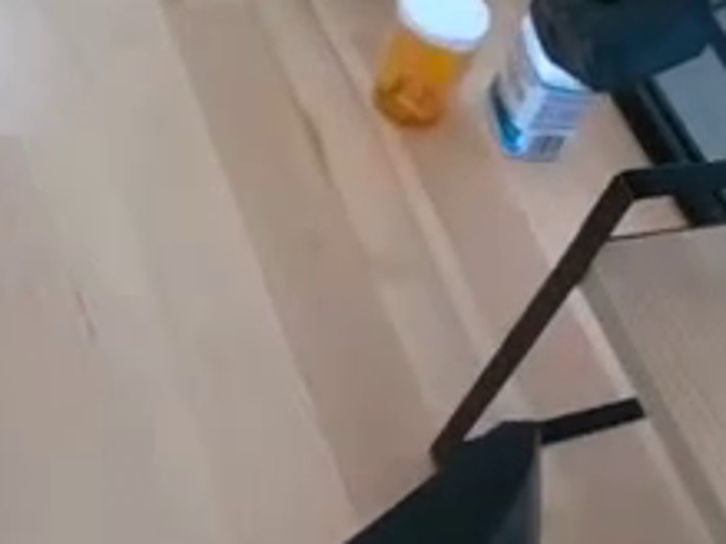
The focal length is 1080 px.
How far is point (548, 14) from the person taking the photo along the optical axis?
0.897 feet

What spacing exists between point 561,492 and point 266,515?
0.12 meters

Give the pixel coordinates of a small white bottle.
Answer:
(551, 91)

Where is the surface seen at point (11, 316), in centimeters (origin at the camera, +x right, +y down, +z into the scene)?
(-13.0, 1.8, 44.4)

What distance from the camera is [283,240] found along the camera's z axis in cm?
50.1

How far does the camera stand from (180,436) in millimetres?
428

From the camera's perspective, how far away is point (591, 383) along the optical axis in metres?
0.49

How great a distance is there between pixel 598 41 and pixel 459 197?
0.29 m

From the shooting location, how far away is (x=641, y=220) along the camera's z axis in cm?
57.1

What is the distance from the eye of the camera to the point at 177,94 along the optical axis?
1.763 ft

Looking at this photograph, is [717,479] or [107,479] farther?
[107,479]

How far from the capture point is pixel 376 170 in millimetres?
541

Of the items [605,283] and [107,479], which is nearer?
[605,283]

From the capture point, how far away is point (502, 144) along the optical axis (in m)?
0.58

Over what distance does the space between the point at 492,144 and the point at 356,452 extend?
8.15 inches

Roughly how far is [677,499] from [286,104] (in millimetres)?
271

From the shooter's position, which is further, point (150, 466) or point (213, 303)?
point (213, 303)

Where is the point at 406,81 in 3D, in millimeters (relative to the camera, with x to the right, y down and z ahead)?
(24, -95, 545)
